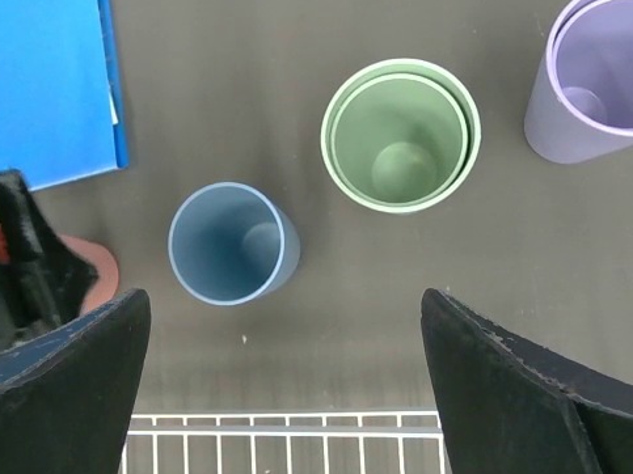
Measured from the camera, the farther of pixel 151,144 and pixel 565,114 is pixel 151,144.
Pixel 353,24 sits 17 in from the camera.
From the look of it, pixel 334,189 is 17 in from the camera.
Pixel 320,365 sits 16 in from the camera.
Pixel 79,94 sits 18 in from the camera.
Pixel 258,63 lies at roughly 17 in from the camera.
